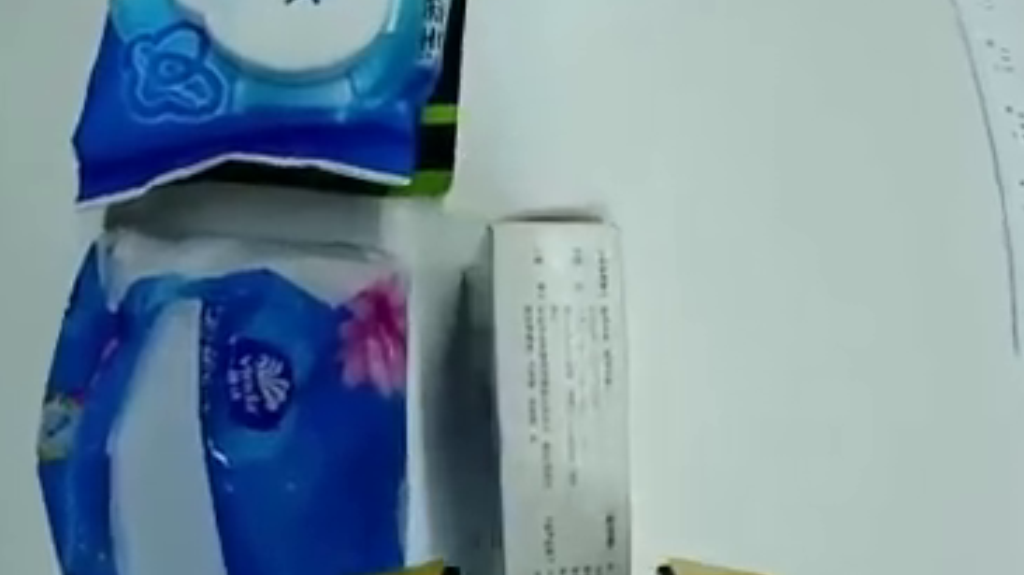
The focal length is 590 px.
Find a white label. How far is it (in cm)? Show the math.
Location: (559, 304)
Opposite edges: (502, 479), (626, 473)
Apparent size = sqrt((626 - 502)^2 + (479 - 473)^2) = 124 px
Physical size: about 2.5 cm
Distance = focal length * physical size / apparent size = 590 * 2.5 / 124 = 11.9 cm
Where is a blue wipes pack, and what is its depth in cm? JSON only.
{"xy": [279, 9], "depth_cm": 13.5}
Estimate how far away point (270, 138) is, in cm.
13.0
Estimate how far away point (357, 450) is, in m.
0.13
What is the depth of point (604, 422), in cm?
11.9
